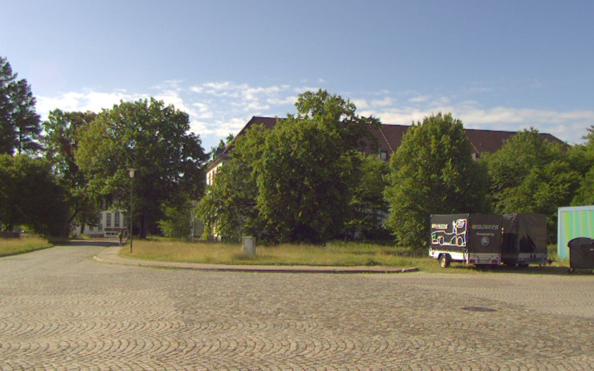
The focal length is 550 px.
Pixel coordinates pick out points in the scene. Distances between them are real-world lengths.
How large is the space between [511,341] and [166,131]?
65.9 metres

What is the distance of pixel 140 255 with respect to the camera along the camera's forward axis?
28956 millimetres

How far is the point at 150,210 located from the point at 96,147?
10.8m

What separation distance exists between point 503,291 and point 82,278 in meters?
11.6

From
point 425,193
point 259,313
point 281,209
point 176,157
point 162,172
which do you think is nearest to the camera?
point 259,313

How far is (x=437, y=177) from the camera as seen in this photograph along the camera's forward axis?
5162 cm

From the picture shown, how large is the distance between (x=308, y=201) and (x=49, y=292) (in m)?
29.2

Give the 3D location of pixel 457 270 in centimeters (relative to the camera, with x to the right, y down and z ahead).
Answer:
(597, 311, 2123)

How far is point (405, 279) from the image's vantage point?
59.0 feet

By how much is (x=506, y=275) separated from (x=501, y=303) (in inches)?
318

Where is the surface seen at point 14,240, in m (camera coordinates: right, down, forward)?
(-24.29, 4.45, 44.85)

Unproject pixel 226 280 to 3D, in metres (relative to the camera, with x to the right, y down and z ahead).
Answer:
(-2.06, 2.65, 15.70)

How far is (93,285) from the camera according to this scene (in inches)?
533

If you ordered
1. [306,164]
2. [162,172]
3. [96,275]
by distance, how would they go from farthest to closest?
1. [162,172]
2. [306,164]
3. [96,275]

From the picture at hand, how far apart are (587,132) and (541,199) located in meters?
20.8

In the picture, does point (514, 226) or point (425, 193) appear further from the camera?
point (425, 193)

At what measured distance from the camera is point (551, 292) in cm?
1473

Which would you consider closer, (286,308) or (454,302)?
(286,308)

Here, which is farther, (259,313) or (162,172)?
(162,172)

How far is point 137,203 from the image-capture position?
68.5m

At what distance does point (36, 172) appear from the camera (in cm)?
6779

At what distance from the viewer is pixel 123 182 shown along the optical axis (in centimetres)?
6452

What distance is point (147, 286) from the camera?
13.7m
